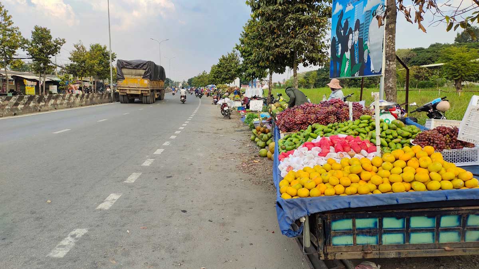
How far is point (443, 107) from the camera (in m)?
6.184
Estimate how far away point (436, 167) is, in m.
3.107
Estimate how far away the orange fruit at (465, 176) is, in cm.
299.2
